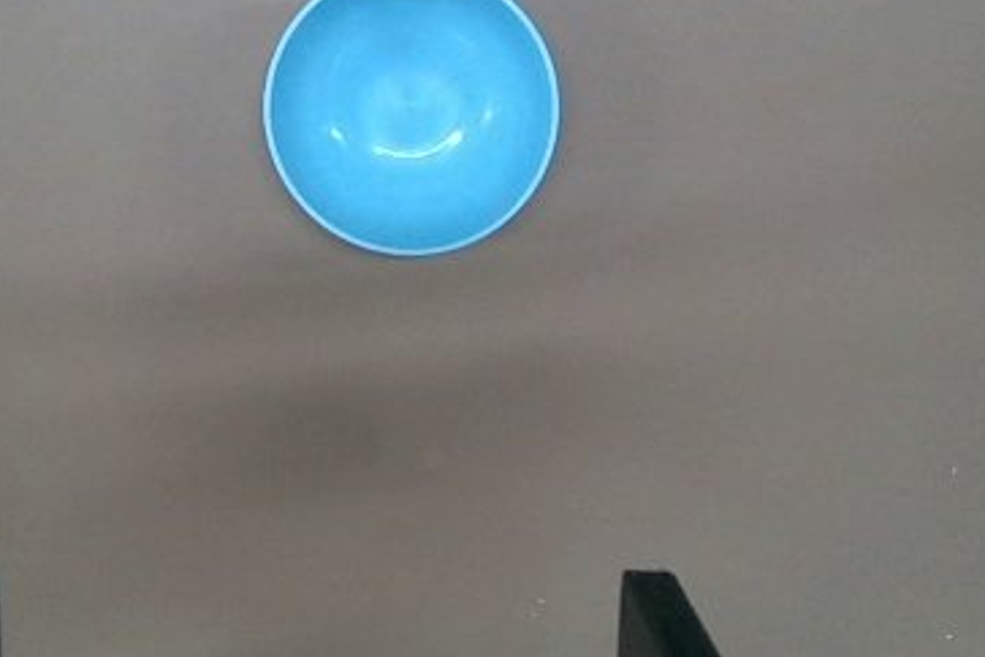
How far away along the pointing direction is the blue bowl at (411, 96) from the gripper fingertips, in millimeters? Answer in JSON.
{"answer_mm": 368}

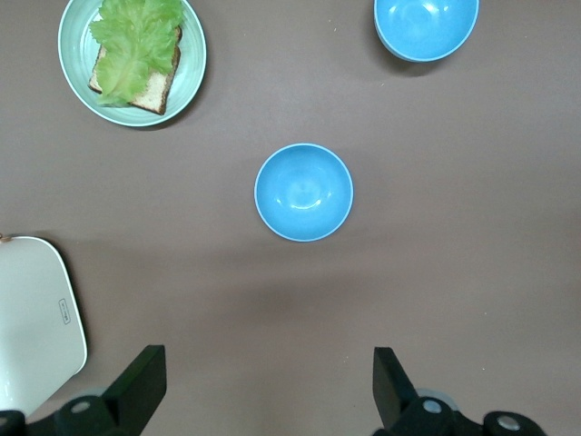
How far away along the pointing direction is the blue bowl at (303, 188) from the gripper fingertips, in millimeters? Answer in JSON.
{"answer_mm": 368}

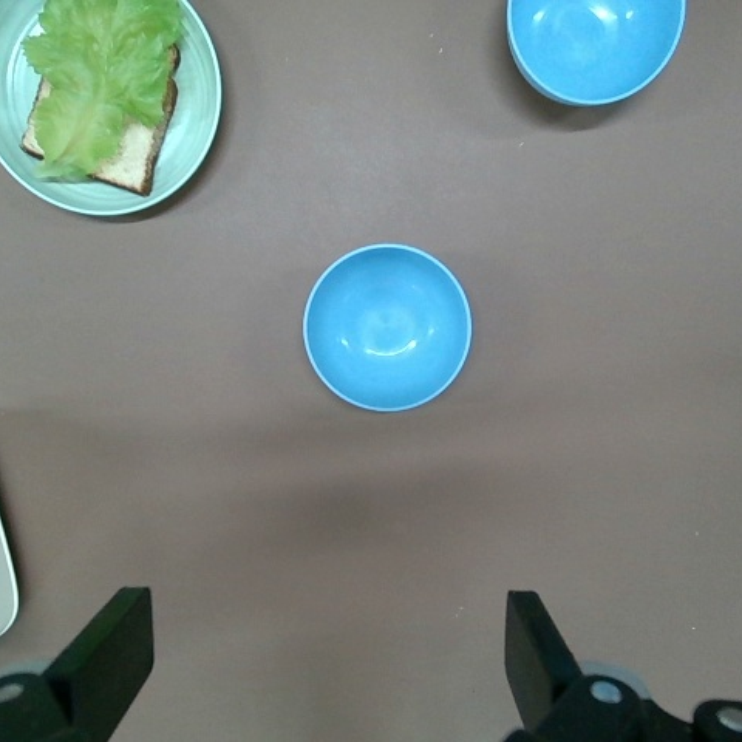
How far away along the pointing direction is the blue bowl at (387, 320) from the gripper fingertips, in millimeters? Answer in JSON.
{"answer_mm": 368}

